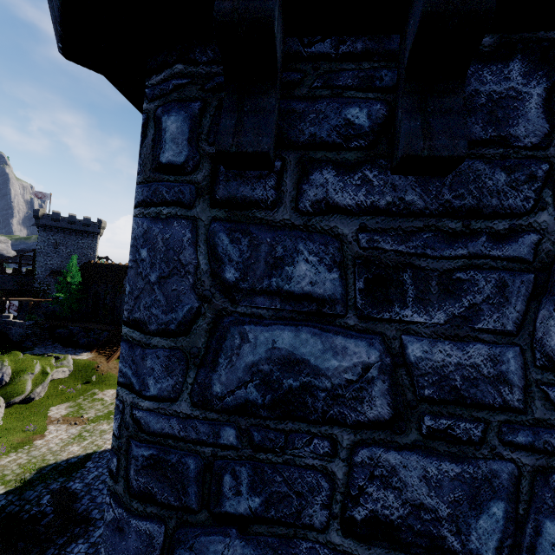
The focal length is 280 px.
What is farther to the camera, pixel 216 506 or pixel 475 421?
pixel 216 506

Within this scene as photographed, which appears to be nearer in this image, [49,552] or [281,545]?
[281,545]

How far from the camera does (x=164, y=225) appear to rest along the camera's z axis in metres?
1.77

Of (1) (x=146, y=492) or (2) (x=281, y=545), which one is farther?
(1) (x=146, y=492)

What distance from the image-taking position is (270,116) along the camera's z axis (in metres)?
1.57

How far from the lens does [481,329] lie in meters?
1.53

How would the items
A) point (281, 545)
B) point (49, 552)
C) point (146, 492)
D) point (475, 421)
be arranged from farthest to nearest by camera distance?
point (49, 552) > point (146, 492) > point (281, 545) > point (475, 421)

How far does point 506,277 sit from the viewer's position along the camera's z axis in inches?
59.8

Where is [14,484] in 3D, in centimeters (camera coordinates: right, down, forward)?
(-1430, 1124, 1508)

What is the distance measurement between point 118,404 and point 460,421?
2107 mm

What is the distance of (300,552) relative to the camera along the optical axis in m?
1.60

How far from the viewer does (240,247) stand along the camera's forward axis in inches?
67.1

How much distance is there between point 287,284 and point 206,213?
26.4 inches

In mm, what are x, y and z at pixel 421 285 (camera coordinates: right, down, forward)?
(813, 47, 1571)

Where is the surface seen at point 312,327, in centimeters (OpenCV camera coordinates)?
(21, 29, 164)

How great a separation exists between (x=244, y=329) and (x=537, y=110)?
6.74 ft

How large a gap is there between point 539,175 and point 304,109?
1.36 m

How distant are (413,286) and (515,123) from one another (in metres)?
1.06

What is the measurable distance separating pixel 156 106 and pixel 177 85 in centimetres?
21

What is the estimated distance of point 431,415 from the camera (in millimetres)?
1541

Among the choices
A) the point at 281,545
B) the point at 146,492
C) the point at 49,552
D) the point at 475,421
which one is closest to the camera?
the point at 475,421

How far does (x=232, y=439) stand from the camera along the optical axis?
1669mm

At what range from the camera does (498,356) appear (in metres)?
1.51
